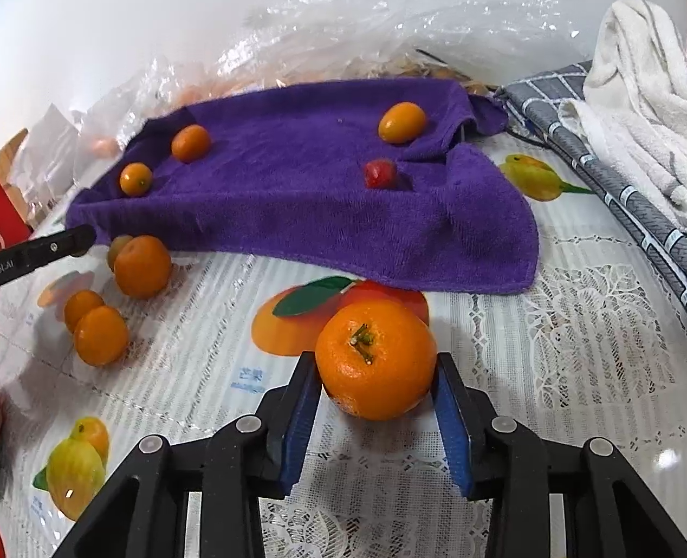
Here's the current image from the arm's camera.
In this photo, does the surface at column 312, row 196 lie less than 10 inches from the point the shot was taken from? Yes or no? Yes
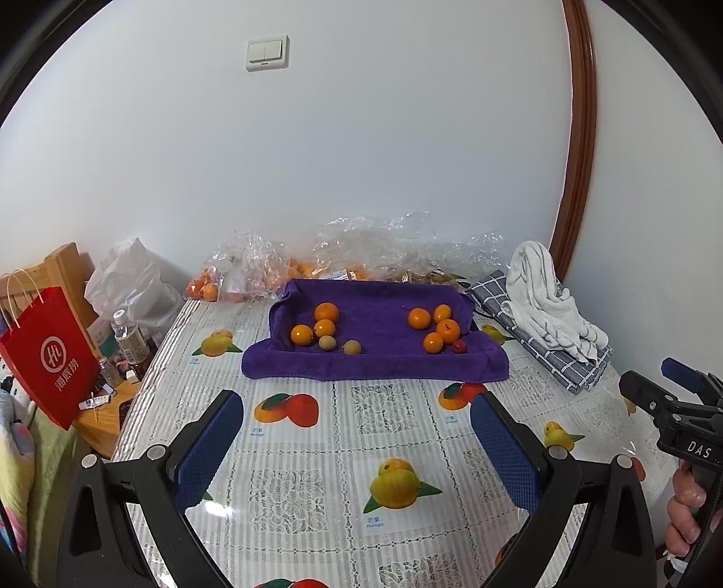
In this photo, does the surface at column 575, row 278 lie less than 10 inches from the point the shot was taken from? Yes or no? No
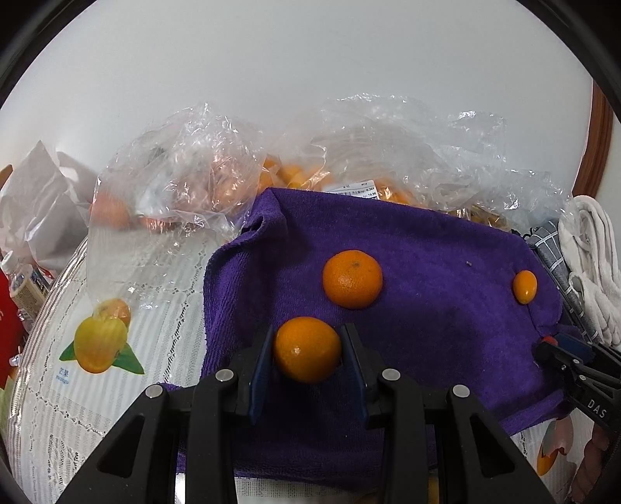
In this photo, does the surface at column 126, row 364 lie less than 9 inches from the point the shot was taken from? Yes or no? Yes
